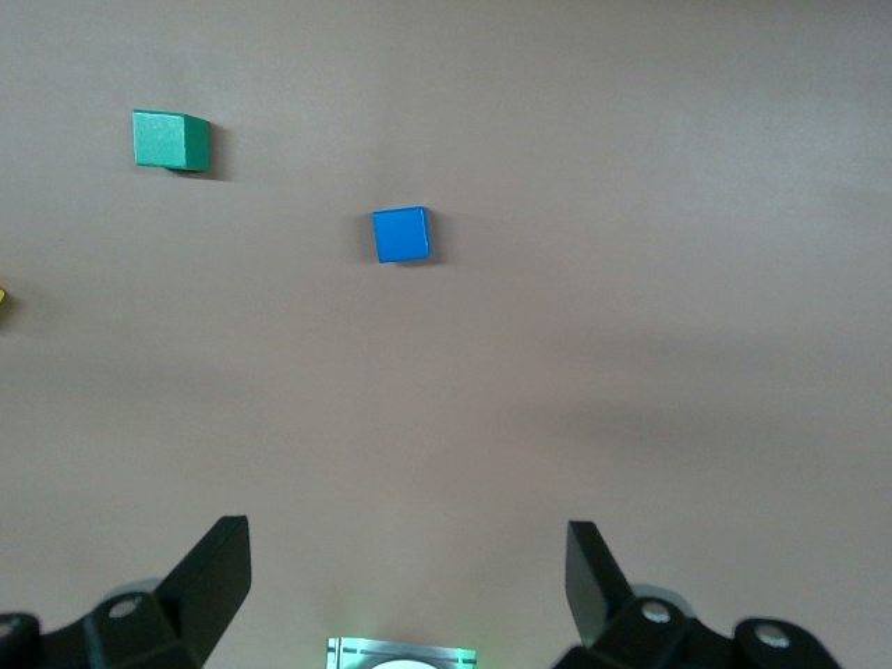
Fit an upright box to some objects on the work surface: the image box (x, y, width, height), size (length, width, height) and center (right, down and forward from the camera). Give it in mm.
- green cube: [132, 110, 78, 61], [57, 50, 51], [-262, -187, 525] mm

